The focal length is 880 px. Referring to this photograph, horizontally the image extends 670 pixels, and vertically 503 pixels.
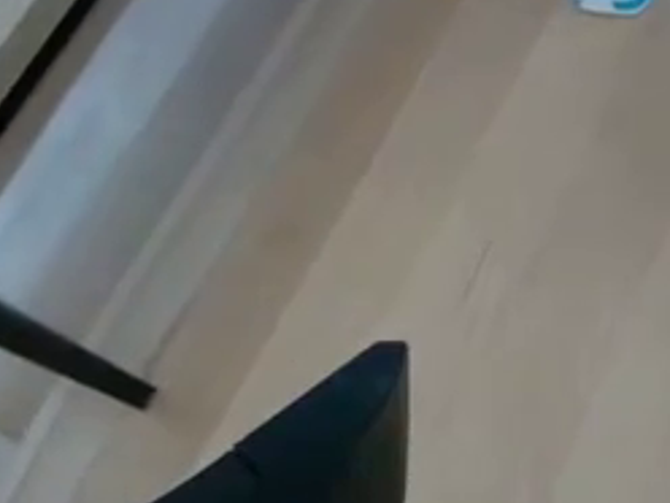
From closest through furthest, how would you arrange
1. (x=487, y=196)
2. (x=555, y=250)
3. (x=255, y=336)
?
(x=555, y=250)
(x=487, y=196)
(x=255, y=336)

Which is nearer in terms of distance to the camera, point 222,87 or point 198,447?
point 198,447

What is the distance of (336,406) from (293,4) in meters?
0.416

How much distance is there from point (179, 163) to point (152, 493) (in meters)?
0.165

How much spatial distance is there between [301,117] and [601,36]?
15.0 centimetres

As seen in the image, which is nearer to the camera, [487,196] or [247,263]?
[487,196]

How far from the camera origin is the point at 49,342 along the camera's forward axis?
13.85 inches

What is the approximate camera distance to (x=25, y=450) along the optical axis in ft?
1.384

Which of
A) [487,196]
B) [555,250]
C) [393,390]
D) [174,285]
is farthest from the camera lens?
[174,285]

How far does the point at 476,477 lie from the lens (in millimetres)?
318

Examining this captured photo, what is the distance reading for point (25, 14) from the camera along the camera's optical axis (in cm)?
30.6

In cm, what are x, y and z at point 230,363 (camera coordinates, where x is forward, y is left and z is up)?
(39.1, 4.3, -4.9)

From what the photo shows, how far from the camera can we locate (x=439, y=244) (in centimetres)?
36.9

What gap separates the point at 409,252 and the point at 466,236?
0.085 ft

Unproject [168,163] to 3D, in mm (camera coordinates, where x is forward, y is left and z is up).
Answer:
(464, 83, 45)

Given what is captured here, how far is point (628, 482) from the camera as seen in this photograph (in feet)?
0.954

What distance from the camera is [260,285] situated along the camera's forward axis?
402 mm

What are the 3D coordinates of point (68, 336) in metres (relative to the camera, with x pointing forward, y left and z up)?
(0.442, 0.125, -0.041)

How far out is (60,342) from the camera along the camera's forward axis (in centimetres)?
35.5

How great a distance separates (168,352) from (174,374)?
12 millimetres

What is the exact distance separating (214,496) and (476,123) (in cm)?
33.4

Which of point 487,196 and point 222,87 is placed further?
point 222,87

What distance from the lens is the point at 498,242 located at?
0.356 metres
